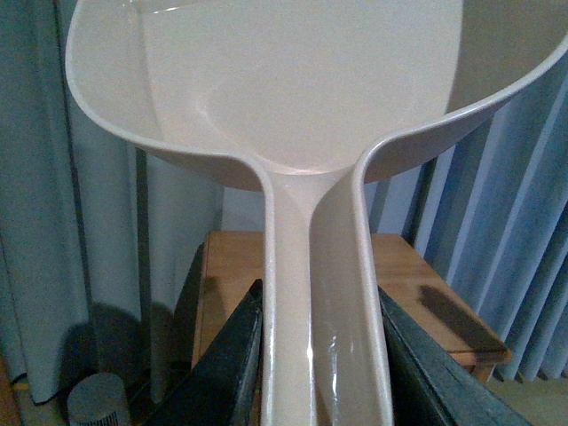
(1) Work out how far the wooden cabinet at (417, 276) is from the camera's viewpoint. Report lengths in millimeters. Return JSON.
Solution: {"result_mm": 720}
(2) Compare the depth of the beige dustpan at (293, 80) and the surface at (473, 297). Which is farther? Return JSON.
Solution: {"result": "surface at (473, 297)"}
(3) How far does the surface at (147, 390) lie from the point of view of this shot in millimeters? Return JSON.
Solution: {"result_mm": 926}
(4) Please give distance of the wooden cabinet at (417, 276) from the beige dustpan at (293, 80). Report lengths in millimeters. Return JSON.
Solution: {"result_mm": 630}
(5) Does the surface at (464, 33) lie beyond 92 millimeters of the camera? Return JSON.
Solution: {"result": true}
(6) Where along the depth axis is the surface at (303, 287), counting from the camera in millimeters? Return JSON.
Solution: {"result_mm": 95}
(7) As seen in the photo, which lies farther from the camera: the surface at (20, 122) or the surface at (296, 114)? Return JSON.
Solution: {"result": "surface at (20, 122)"}
